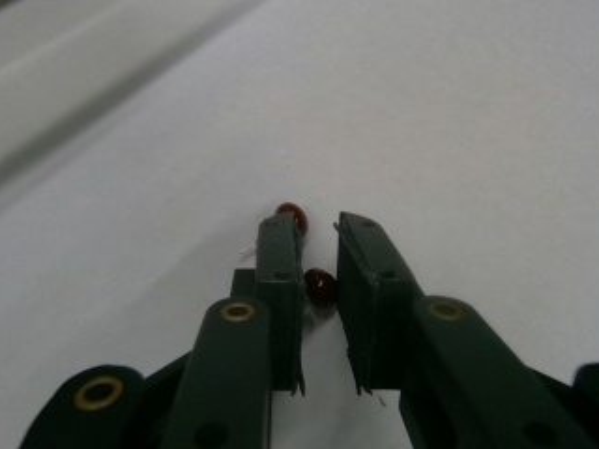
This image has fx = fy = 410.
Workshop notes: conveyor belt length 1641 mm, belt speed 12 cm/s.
need distance the spot at pixel (38, 371) to the spot at pixel (358, 47)
Answer in a sentence.
The estimated distance from the spot at pixel (358, 47) to the spot at pixel (38, 371) is 15.2 cm.

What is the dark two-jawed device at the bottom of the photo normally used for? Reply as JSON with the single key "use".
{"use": "gripping and picking up objects"}

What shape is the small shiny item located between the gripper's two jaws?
It is round, like a small ball or bead.

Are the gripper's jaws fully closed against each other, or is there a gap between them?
Open, with a small gap

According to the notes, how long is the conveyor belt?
1641 mm

Next, the distance between the spot at pixel (399, 34) and the small dark red bead seen at (319, 287). Reply in plain English.
Straight-line distance, the spot at pixel (399, 34) to the small dark red bead seen at (319, 287): 11.9 cm.

Tell me which of the spot at pixel (358, 47) and the spot at pixel (49, 208) is more distant from the lens. Answer in a sentence.
Of the spot at pixel (358, 47) and the spot at pixel (49, 208), the more remote from the camera is the spot at pixel (358, 47).

